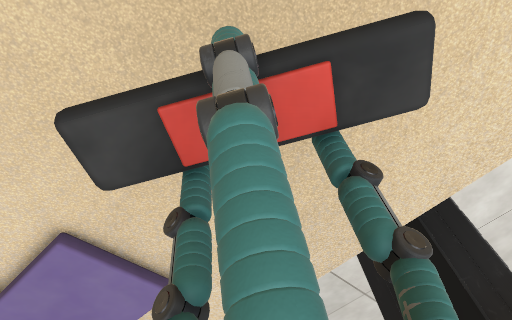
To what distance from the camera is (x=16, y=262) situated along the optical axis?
42.0cm

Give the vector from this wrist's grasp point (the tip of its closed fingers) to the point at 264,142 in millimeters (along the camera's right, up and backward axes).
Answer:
(3, -9, 103)

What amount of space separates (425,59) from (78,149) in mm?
167

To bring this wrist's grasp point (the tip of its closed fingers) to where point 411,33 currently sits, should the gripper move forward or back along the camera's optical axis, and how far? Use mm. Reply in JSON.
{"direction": "back", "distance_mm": 23}

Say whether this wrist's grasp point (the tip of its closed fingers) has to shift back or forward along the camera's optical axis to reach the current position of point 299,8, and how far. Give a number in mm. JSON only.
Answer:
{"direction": "forward", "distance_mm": 110}

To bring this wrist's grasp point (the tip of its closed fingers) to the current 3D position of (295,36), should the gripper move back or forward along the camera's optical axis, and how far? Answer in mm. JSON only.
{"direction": "forward", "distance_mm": 124}

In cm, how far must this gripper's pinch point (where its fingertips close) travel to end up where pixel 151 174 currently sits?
5.7

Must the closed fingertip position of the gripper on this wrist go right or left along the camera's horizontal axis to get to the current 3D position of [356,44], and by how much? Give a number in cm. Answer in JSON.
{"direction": "right", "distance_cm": 4.5}

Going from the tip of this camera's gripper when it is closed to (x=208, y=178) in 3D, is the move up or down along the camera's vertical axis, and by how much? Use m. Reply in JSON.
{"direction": "down", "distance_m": 0.023}

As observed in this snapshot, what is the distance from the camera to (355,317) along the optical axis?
210.4 centimetres

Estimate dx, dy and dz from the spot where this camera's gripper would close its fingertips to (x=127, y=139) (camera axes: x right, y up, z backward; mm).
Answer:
(-60, -3, 8)

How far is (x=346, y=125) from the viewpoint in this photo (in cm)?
17.8

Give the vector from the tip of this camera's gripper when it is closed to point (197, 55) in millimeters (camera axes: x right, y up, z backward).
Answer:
(-49, 75, -123)

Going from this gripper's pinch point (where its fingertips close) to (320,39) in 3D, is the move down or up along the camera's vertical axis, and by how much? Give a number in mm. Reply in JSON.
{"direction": "up", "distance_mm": 40}

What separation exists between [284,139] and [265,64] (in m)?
0.039

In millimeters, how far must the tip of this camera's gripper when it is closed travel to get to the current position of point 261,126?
99

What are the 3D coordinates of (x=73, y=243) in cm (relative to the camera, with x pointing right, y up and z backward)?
(-20.5, -9.4, -39.6)

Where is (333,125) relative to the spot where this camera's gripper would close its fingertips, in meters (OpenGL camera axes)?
(0.039, 0.004, 0.002)

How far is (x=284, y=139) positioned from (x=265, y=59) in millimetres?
41

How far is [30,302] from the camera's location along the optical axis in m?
0.433
